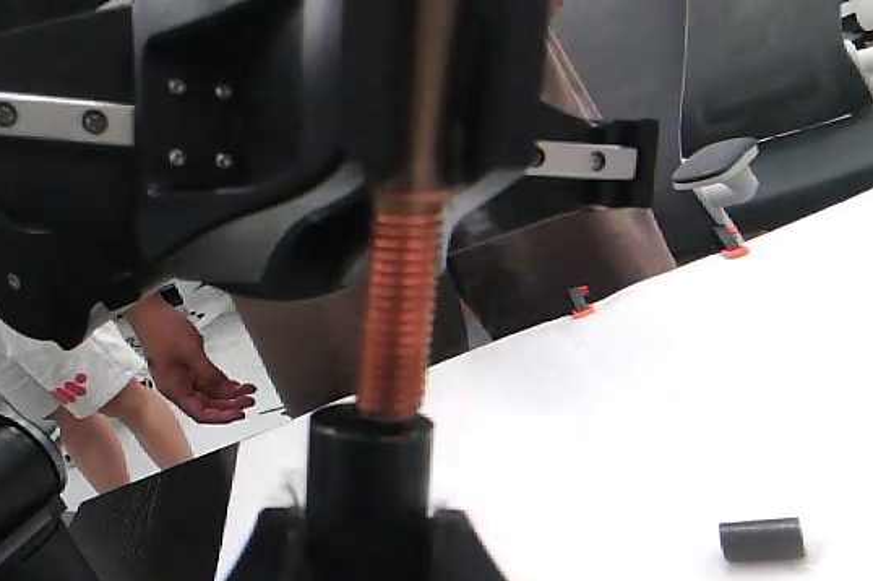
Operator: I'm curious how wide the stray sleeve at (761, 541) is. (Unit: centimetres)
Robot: 1.9 cm
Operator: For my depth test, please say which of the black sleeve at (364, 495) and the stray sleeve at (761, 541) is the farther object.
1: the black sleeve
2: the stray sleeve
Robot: 2: the stray sleeve
